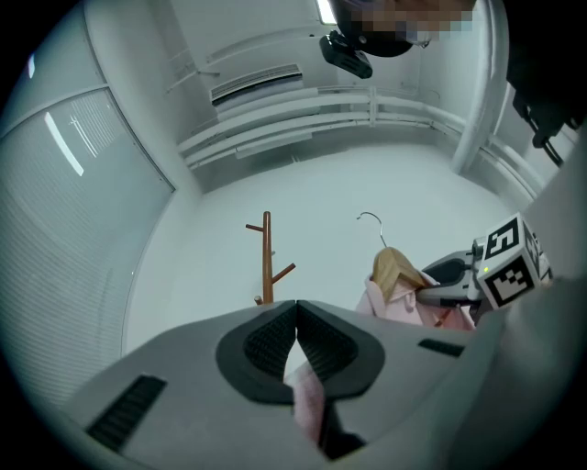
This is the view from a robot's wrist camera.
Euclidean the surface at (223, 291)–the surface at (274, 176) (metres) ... 0.896
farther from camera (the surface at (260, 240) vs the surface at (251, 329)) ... surface at (260, 240)
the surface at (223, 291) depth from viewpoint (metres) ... 0.612
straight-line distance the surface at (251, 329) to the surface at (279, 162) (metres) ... 1.339
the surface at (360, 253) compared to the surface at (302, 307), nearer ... surface at (302, 307)
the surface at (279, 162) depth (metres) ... 1.191
